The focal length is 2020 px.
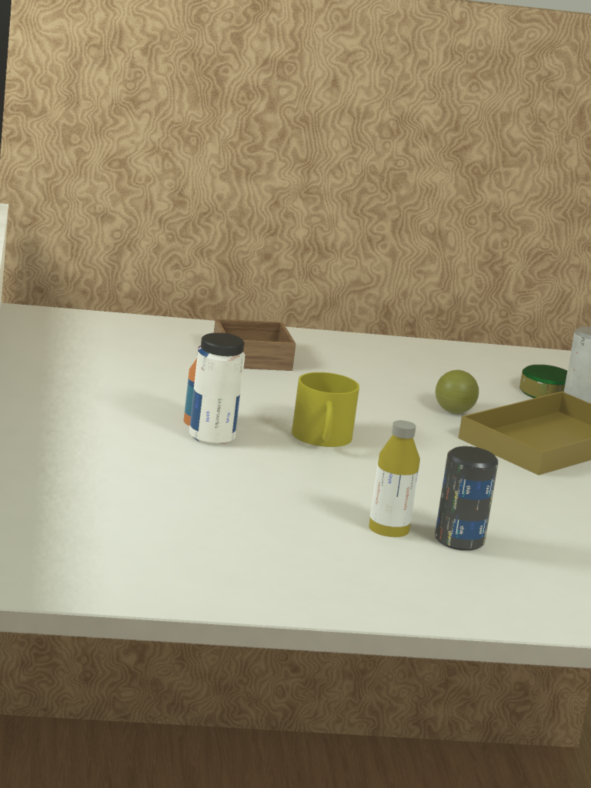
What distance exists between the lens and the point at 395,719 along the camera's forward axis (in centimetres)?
375.2

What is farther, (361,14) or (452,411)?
(361,14)

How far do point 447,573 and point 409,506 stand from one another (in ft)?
0.397

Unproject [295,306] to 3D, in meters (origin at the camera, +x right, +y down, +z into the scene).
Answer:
(-0.001, -0.149, 3.446)

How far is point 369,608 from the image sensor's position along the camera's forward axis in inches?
94.67

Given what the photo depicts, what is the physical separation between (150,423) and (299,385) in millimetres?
220

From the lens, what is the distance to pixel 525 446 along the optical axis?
2.887m

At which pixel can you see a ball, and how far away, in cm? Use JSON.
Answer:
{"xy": [457, 392], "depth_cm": 303.8}

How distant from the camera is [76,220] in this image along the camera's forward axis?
3.355m

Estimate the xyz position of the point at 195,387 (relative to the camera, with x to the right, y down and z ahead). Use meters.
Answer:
(-0.141, -0.009, 2.824)

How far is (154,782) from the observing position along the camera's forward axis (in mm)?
3512

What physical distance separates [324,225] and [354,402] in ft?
1.964

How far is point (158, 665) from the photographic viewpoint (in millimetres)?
3663

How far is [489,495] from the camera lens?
2.578 m

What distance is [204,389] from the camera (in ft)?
9.209

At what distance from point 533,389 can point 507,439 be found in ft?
0.947

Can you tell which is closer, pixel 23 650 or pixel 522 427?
pixel 522 427

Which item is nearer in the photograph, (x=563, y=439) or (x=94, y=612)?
(x=94, y=612)
